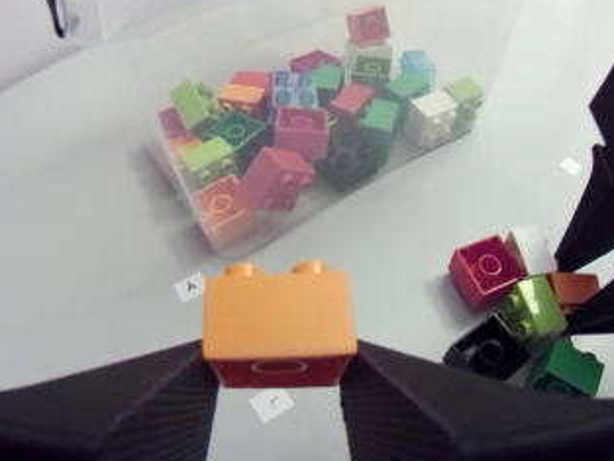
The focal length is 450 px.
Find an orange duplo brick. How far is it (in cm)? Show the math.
Location: (279, 320)
Endpoints: (203, 324), (352, 324)
Apparent size = 352 − 203 = 149 px
True size ≈ 3.1 cm
Depth = focal length × true size / apparent size = 450 × 3.1 / 149 = 9.4 cm
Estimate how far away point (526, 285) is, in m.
0.203
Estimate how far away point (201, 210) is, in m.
0.222
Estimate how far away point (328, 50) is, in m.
0.181
